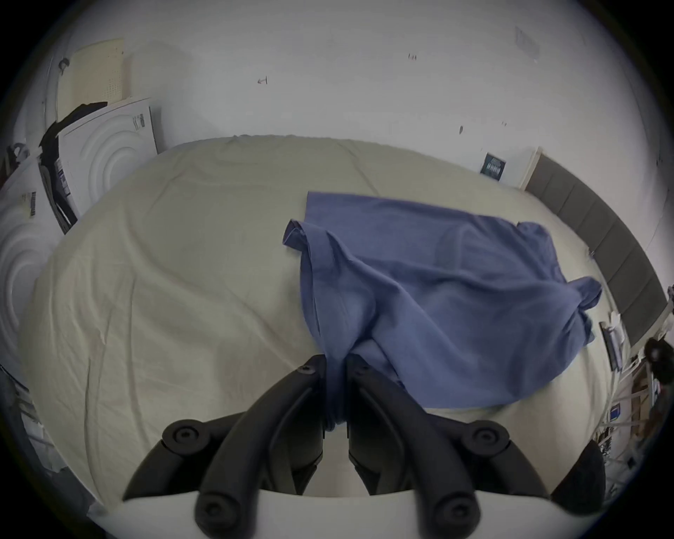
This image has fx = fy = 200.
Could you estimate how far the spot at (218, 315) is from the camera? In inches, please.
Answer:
Estimated at 6.3 inches.
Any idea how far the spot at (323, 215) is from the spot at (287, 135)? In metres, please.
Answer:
I'd say 0.748 metres.
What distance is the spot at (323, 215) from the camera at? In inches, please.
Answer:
Around 10.6 inches.
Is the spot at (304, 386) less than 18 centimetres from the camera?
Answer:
yes
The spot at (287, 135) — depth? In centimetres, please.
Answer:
Its depth is about 75.1 centimetres.
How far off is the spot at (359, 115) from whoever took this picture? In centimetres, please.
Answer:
Estimated at 72.5 centimetres.
